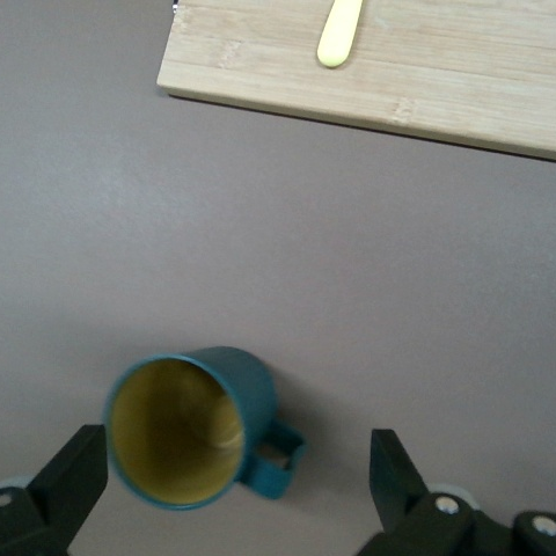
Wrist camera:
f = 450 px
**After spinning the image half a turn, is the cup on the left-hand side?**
no

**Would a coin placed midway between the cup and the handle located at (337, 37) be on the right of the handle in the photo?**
no

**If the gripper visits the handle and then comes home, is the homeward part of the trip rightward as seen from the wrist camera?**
no

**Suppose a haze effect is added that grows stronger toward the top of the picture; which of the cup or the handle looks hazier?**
the handle

